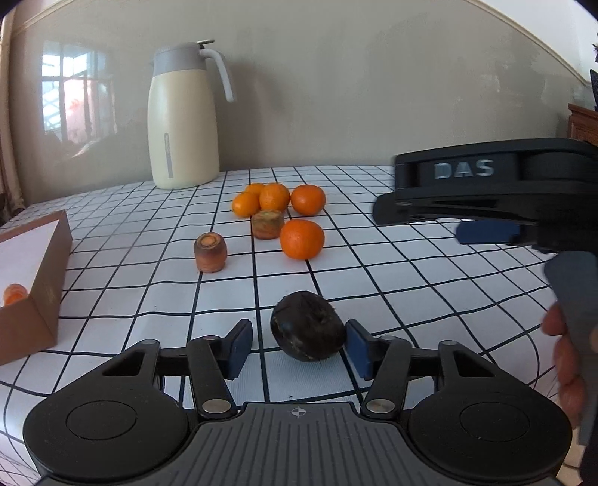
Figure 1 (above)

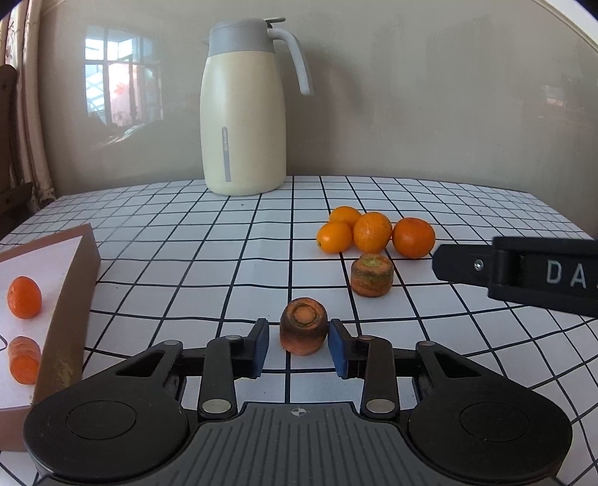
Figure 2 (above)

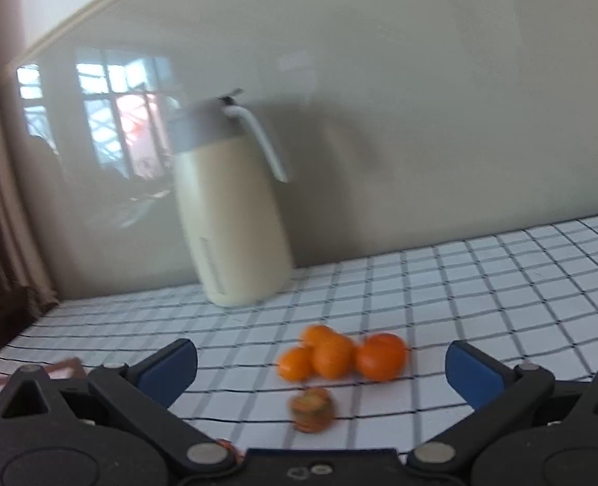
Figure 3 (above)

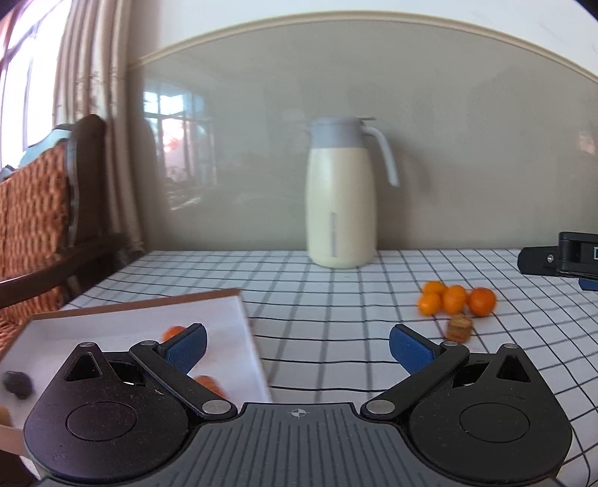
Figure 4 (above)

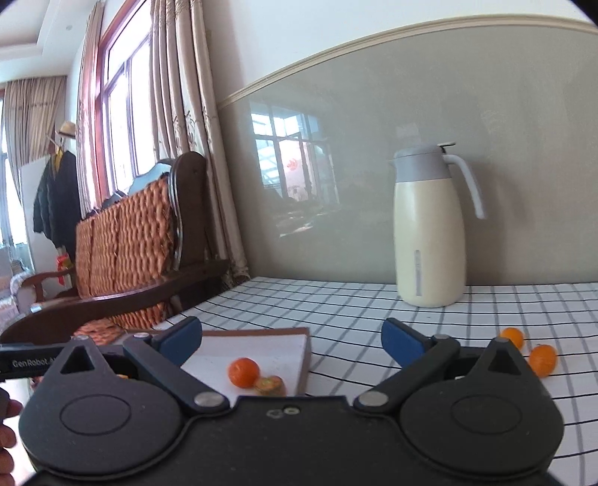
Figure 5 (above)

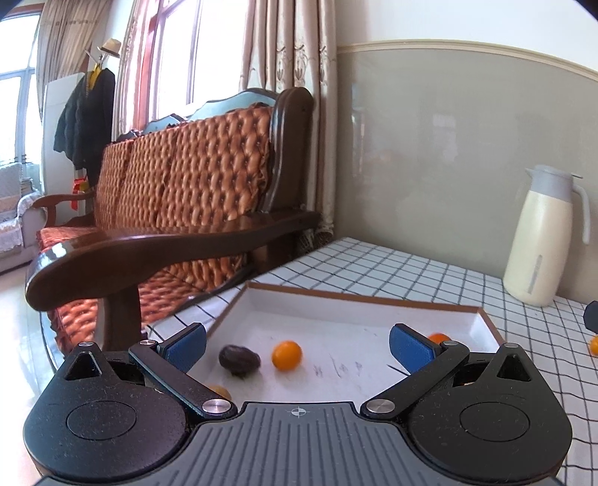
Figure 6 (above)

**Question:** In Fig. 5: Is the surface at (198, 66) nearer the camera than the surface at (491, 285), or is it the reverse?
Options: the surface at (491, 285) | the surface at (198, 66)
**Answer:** the surface at (491, 285)

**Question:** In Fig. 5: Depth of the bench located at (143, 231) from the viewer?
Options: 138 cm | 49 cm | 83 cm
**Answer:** 83 cm

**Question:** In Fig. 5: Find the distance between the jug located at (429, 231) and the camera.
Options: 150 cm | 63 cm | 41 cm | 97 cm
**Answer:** 41 cm

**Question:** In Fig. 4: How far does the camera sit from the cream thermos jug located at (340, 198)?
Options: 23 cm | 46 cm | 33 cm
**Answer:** 46 cm

